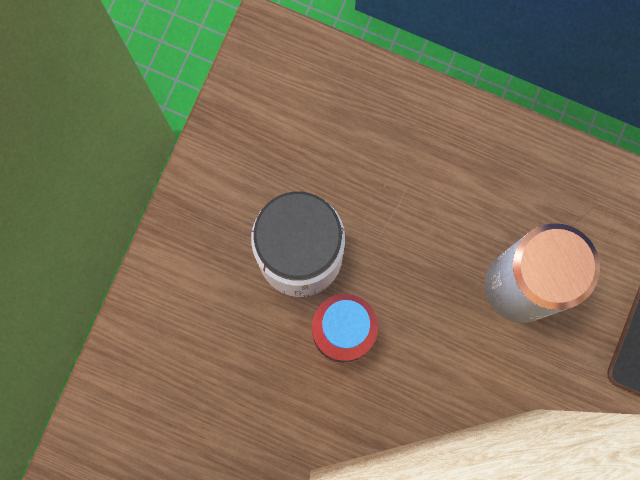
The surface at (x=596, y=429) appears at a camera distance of 55.5 cm.
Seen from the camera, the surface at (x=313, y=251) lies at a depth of 74.2 cm.
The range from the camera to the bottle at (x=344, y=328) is 74.5 cm.
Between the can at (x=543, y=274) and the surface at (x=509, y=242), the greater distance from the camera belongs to the surface at (x=509, y=242).
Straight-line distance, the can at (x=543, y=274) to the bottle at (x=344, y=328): 12.7 cm.
